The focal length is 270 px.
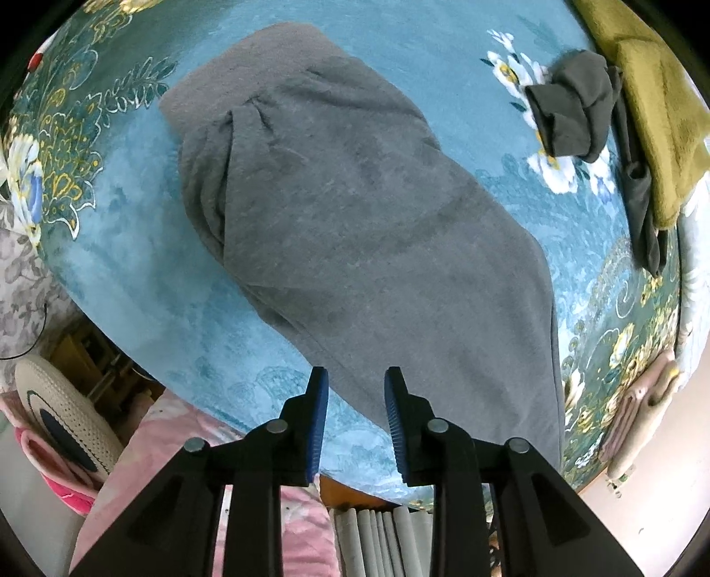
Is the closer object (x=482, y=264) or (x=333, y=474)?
(x=482, y=264)

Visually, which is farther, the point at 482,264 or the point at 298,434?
the point at 482,264

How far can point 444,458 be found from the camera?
0.205ft

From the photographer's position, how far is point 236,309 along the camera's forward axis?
0.699 feet

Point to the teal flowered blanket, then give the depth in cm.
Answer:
(132,248), 18.4 cm

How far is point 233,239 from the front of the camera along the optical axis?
0.550 feet

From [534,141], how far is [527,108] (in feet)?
0.110

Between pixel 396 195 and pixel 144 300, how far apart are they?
23.5 cm

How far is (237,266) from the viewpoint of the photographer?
175 millimetres

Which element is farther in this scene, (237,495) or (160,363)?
(160,363)

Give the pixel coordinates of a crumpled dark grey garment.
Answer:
(572, 111)

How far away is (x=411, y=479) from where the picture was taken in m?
0.065

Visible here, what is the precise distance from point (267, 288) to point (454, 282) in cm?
14.2

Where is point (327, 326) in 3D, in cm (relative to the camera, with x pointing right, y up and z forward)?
(-1.8, -1.7, 20.4)

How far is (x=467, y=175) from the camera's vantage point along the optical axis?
18.0 cm

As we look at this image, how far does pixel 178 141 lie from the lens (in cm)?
15.8

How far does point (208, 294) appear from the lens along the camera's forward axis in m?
0.205

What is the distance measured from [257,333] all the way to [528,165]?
28.1 cm

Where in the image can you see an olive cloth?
[643,111]

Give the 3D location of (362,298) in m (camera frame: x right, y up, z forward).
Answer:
(0.007, 0.004, 0.198)
